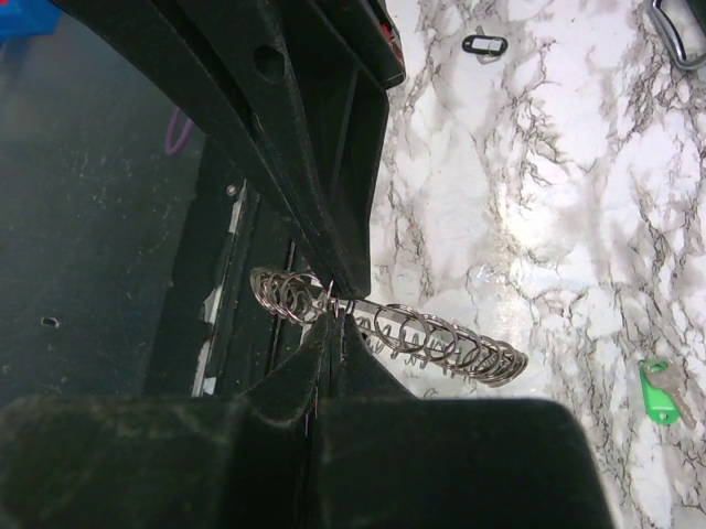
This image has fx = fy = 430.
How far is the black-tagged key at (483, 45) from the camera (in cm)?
45.9
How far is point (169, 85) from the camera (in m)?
0.121
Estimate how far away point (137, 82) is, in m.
0.556
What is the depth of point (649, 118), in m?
0.406
